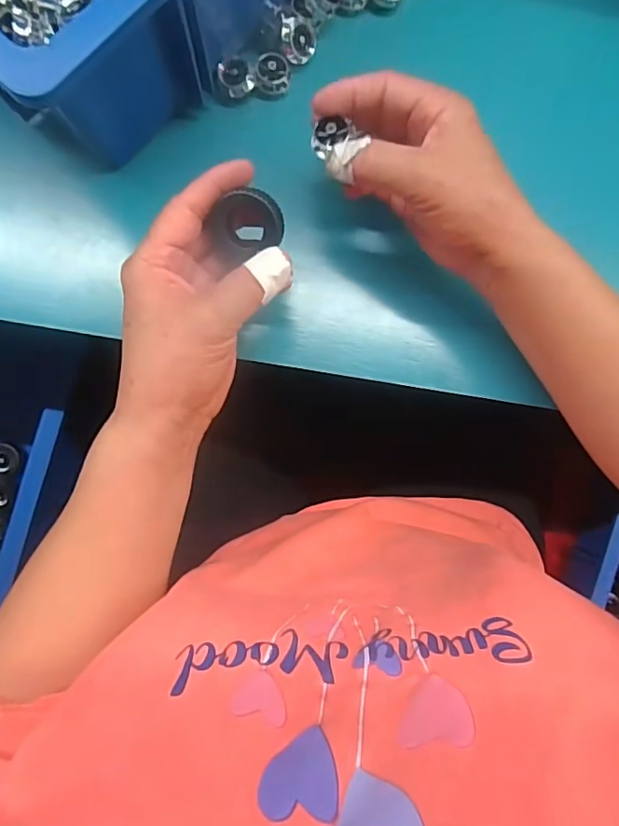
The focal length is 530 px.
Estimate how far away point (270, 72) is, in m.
0.351
